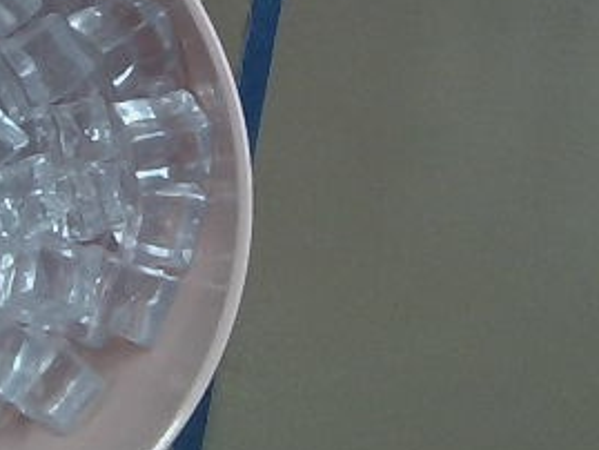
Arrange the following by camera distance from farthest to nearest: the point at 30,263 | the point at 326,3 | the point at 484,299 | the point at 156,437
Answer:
1. the point at 484,299
2. the point at 326,3
3. the point at 30,263
4. the point at 156,437

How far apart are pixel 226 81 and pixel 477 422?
176 mm

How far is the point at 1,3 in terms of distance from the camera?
0.911 ft

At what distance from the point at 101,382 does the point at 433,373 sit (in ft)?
0.387

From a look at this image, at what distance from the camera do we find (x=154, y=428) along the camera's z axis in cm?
27.5

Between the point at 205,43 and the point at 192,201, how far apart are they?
0.061 m

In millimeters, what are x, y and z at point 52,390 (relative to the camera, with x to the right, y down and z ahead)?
(-73, 49, 308)

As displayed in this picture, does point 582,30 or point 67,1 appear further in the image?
point 582,30

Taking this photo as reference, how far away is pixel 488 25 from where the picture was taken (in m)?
0.345

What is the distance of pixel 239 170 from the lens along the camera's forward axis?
0.848ft

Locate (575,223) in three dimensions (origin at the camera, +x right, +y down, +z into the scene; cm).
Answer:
(9.4, -0.1, 35.9)

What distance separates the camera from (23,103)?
0.937ft

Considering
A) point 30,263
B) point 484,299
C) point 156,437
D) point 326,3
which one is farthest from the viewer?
point 484,299

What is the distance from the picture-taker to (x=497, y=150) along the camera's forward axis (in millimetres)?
353

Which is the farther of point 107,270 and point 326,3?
point 326,3

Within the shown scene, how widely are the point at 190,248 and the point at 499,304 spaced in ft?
0.390

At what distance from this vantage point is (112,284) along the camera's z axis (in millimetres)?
304

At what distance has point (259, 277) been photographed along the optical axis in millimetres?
355

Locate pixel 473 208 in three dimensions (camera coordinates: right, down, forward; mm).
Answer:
(59, -6, 356)

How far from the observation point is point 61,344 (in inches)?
12.03

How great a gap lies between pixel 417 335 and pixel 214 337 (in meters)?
0.116

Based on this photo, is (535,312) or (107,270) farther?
(535,312)
